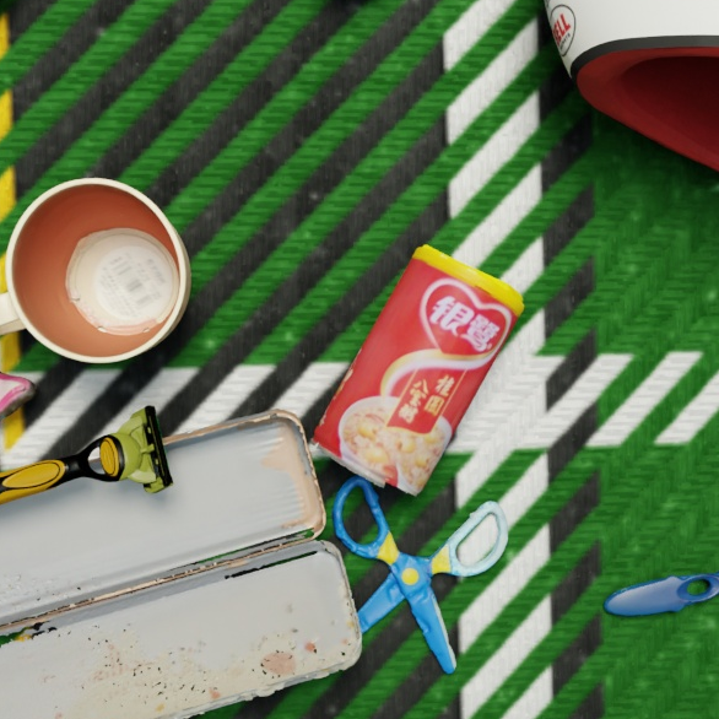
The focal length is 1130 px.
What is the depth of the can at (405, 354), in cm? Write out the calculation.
Edges: (477, 269), (360, 476)
Actual size ≈ 12.8 cm
Size in the image = sqrt((477 - 360)^2 + (476 - 269)^2) = 238 px
Distance from the camera = focal length * actual size / size in the image = 1130 * 12.8 / 238 = 60.8 cm
